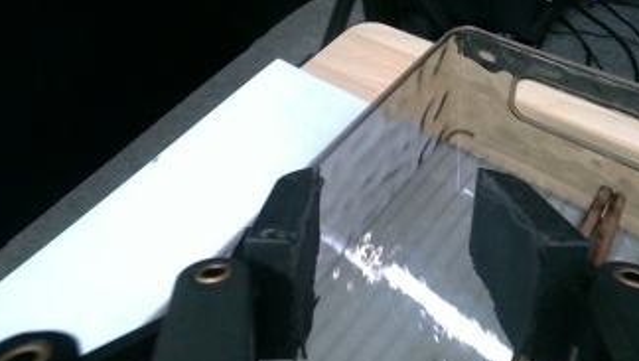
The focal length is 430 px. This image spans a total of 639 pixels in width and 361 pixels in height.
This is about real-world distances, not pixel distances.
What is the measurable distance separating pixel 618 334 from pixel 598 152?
17.9cm

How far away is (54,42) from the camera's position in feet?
3.176

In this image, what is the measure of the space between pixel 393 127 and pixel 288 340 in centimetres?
15.1

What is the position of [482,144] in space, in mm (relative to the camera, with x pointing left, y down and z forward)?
(-99, -22, 252)

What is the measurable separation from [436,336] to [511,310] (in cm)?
12.8

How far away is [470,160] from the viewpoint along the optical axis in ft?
0.816

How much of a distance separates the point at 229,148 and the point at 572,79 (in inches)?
8.40

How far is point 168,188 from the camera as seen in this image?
0.294 metres

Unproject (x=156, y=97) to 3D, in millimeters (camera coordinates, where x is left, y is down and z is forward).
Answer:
(446, -229, 1213)

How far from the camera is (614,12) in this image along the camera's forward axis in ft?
4.041

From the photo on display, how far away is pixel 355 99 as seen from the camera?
0.304 meters

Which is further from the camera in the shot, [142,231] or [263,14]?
[263,14]

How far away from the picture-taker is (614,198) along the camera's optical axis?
0.674ft

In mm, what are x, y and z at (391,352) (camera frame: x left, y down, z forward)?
(-34, 80, 198)

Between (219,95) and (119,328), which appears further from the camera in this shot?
(219,95)

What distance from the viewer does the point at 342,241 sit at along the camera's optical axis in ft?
0.753

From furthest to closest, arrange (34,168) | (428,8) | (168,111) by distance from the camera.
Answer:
(168,111) > (428,8) > (34,168)

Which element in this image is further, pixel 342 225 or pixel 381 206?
pixel 381 206

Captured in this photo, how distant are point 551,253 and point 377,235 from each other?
17.0 centimetres

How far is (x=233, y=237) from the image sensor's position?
0.849 feet

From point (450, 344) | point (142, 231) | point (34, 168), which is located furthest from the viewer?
point (34, 168)

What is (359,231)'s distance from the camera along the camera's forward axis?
0.238 metres

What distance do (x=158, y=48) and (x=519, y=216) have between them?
3.980ft
